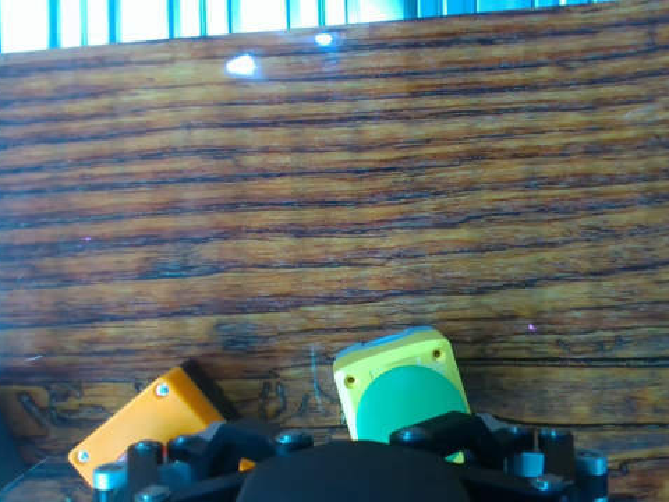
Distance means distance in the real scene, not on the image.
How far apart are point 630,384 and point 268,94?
31.3cm

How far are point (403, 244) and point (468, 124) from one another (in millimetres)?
93

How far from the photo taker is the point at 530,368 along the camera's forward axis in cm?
42.2

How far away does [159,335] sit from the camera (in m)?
0.429

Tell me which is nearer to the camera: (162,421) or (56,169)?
(162,421)

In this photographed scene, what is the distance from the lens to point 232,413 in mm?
413

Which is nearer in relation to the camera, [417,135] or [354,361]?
[354,361]

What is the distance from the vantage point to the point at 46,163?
43.0 cm

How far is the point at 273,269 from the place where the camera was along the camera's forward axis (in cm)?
42.6

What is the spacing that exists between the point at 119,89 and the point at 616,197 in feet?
1.123

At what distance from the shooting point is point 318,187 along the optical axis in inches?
16.74

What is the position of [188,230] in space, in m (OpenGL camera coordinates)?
(-0.098, 0.014, -0.428)

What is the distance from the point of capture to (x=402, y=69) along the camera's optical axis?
0.423m

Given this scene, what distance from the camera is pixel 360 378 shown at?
0.358m

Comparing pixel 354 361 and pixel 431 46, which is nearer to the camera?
pixel 354 361

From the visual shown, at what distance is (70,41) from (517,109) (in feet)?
0.995

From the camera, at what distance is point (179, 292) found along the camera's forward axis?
0.428m

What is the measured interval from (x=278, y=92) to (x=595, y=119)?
0.707 ft

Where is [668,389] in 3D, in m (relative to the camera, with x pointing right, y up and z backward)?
(0.226, -0.094, -0.420)

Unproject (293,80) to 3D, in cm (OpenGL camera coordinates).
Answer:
(-2.8, 11.5, -42.5)

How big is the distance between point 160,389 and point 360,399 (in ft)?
0.372
